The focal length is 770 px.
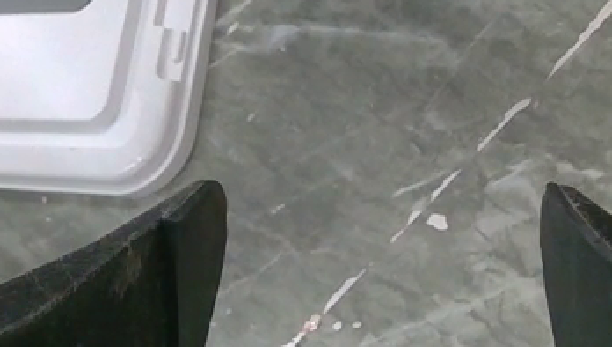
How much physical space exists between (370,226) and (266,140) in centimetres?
6.7

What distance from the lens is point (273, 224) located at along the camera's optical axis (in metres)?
0.349

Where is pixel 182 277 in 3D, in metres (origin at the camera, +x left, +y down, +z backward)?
(0.019, 0.016, -0.127)

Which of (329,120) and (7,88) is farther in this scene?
(7,88)

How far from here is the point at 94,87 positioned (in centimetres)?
39.3

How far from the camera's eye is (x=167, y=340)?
120 millimetres

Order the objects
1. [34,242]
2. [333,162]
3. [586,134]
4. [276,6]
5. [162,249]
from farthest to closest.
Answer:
[34,242] > [276,6] > [333,162] > [586,134] > [162,249]

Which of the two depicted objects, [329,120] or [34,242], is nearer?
[329,120]

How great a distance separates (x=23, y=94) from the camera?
0.413 m

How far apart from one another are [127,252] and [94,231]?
0.294 metres

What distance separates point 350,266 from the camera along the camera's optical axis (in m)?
0.328

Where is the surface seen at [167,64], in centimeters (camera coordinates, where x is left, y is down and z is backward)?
(6.6, -5.3, -37.8)

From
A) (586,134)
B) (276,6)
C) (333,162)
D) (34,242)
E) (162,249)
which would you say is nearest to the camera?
(162,249)

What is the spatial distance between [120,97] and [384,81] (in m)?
0.134

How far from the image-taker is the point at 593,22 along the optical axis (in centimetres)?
30.2

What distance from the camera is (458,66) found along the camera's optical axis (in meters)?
0.324

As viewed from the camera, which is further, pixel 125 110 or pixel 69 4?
pixel 69 4

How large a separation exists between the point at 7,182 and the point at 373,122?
0.641 ft

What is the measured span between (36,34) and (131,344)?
347mm

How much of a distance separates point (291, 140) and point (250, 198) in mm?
32

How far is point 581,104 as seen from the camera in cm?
29.7

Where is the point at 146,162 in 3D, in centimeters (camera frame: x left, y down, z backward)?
(7.3, -0.6, -37.2)

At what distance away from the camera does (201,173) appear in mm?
371
